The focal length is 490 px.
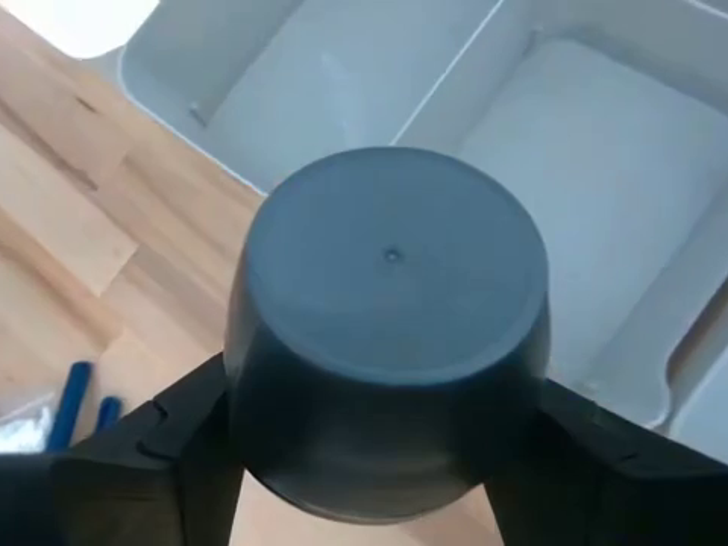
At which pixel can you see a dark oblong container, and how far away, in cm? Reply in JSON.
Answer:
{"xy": [389, 325], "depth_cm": 6.5}

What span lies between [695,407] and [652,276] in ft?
0.219

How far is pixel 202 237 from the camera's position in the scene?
282 millimetres

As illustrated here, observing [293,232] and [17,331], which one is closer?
[293,232]

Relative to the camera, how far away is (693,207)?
0.821ft

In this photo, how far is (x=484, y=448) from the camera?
0.073m

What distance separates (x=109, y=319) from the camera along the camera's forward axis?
279 millimetres

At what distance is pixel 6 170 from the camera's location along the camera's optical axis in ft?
0.987

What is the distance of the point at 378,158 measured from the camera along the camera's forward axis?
77 millimetres

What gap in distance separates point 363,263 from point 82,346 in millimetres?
271

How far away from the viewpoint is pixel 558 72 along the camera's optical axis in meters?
0.278

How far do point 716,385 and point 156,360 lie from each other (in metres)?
0.291

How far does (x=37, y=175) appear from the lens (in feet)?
0.979

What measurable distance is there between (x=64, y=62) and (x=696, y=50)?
36.9 cm

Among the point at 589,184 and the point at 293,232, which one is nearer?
the point at 293,232

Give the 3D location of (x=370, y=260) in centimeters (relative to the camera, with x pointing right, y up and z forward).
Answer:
(0.1, 0.2, 6.9)

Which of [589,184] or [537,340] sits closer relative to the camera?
[537,340]

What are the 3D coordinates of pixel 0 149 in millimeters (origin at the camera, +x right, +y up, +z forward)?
(-243, 83, 304)
